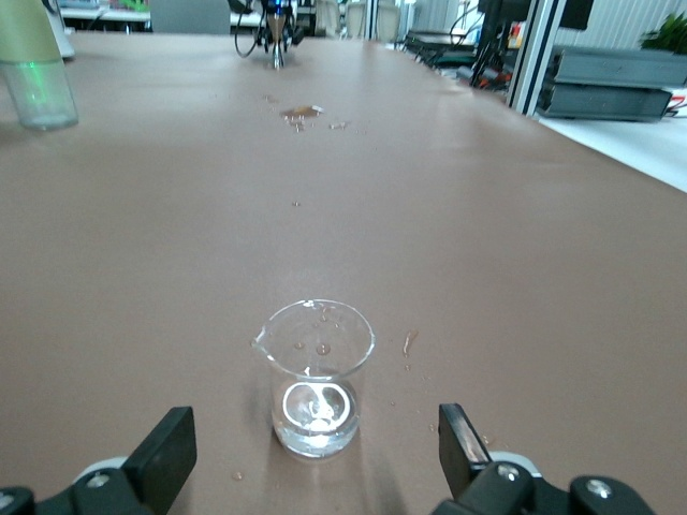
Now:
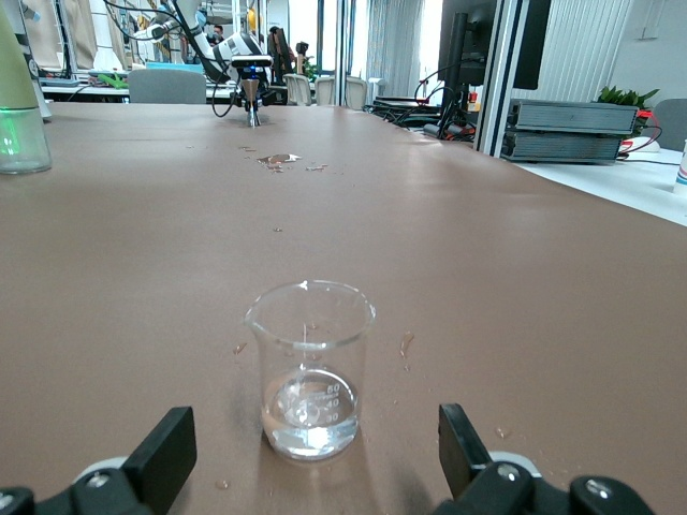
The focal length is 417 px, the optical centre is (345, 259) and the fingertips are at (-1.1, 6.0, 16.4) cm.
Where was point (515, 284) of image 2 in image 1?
[526, 275]
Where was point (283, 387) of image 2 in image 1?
[289, 392]
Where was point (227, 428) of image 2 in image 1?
[242, 421]
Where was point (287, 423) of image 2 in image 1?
[291, 425]
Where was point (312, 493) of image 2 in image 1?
[313, 488]
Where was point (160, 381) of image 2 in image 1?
[182, 371]
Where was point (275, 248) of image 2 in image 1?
[293, 226]
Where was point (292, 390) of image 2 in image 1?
[297, 394]
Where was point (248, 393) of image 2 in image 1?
[262, 387]
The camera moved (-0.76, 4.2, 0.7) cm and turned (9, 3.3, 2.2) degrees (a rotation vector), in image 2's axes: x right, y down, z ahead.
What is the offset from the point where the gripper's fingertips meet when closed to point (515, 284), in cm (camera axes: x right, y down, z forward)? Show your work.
Match in image 1: (526, 275)
Lens distortion: small
With the camera's turn undone = (526, 275) rotated by (-9, -3.3, -2.2) degrees = (503, 334)
Shift in y = 334 - 284 = 50 px
Pixels from centre = 334 - 259 = 75 px
Depth = (focal length * move down - pixels from centre * move ahead) / shift = (417 * 4.2 - 75 * 0.7) / 50 = (1751.4 - 52.5) / 50 = 1698.9 / 50 = 34.0 cm
Right of the camera ≈ 14.0 cm
Down from the camera ≈ 2.1 cm
Offset = (right, down, depth) - fingertips = (14.0, 2.1, 34.0) - (-1.1, 6.0, 16.4) = (15.1, -3.9, 17.6) cm
Would the fingertips close on that exact spot? no
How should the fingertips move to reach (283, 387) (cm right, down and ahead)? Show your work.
Match in image 1: (289, 392)
Lens distortion: small
With the camera's turn undone = (289, 392) rotated by (-9, -3.3, -2.2) degrees = (267, 473)
Shift in y = 473 - 387 = 86 px
Pixels from centre = 473 - 259 = 214 px
Depth = (focal length * move down - pixels from centre * move ahead) / shift = (417 * 4.2 - 214 * 0.7) / 86 = (1751.4 - 149.8) / 86 = 1601.6 / 86 = 18.6 cm
Right of the camera = (x - centre x) * depth / focal length = (283 - 345) * 18.6 / 417 = -2.8 cm
Down from the camera = (y - centre y) * depth / focal length = (387 - 259) * 18.6 / 417 = 5.7 cm
Offset = (right, down, depth) - fingertips = (-2.8, 5.7, 18.6) - (-1.1, 6.0, 16.4) = (-1.7, -0.3, 2.2) cm
Would the fingertips close on that exact spot? no
